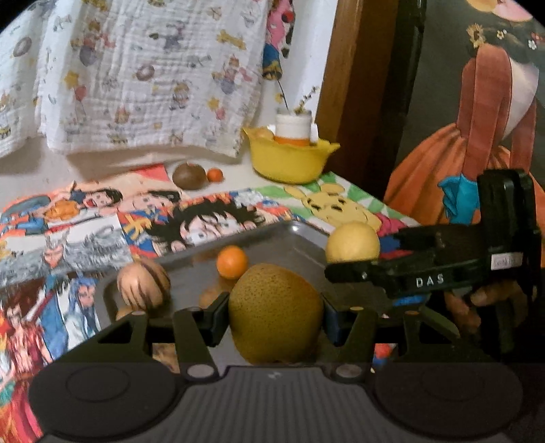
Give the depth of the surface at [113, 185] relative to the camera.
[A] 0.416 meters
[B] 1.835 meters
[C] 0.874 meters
[A] 0.416 meters
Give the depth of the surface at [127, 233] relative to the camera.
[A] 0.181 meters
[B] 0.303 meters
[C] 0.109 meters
[B] 0.303 meters
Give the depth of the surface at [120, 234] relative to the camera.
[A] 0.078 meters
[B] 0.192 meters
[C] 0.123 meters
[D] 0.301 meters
[D] 0.301 meters
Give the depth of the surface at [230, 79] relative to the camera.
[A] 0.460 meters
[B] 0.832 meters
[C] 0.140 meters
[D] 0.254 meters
[A] 0.460 meters
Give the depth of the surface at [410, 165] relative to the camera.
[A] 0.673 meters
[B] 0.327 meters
[A] 0.673 meters
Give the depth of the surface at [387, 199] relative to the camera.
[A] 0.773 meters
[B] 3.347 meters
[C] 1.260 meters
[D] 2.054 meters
[A] 0.773 meters
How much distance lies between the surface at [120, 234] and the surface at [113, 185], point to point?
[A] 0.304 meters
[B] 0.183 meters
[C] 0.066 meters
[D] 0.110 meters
[B] 0.183 meters
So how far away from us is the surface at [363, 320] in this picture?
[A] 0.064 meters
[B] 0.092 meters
[B] 0.092 meters
